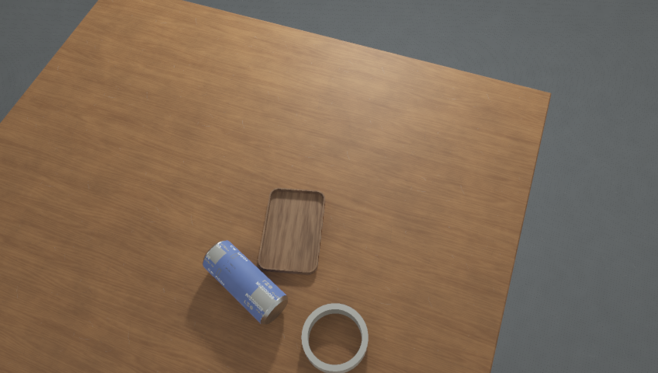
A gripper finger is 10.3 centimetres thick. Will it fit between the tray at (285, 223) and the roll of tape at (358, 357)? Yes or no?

No

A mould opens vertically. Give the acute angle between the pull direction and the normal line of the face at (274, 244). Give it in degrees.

0 deg

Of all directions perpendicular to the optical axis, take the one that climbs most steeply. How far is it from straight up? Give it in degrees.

62 deg

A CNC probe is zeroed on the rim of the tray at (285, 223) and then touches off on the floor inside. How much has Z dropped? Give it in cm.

0.9 centimetres

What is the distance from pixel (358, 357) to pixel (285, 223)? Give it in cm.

23.9 centimetres

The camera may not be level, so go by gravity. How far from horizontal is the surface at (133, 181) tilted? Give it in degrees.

0 deg

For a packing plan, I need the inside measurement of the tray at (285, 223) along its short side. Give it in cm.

8.7 centimetres

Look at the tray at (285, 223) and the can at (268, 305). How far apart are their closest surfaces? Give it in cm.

1.0 centimetres

